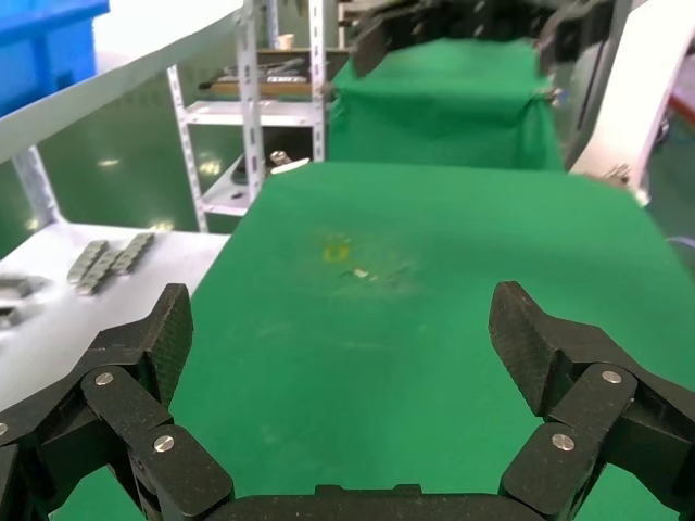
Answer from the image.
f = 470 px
[INFO] the spot at (679, 287) observed depth (metres): 0.60
[INFO] the spot at (301, 118) observed depth (metres): 1.45
[INFO] the spot at (159, 87) observed depth (metres): 3.41
[INFO] the spot at (329, 168) observed depth (metres): 0.86
[INFO] the spot at (99, 144) observed depth (metres): 2.87
[INFO] the spot at (172, 140) observed depth (metres): 2.94
